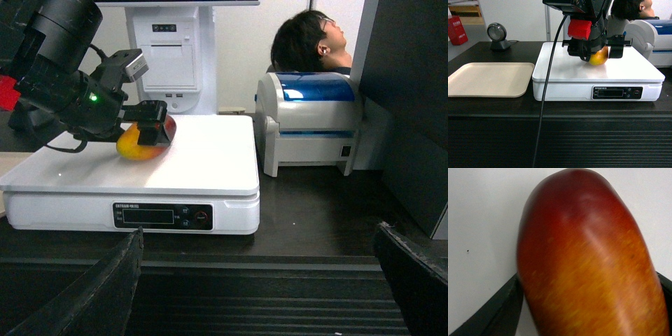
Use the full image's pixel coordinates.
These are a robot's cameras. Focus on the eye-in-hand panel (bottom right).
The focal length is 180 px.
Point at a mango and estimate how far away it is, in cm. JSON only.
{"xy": [586, 264], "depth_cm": 6.2}
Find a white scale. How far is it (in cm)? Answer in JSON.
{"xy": [470, 189], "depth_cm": 12.0}
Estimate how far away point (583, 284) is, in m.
0.06
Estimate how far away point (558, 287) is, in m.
0.06
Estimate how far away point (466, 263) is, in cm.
10.4
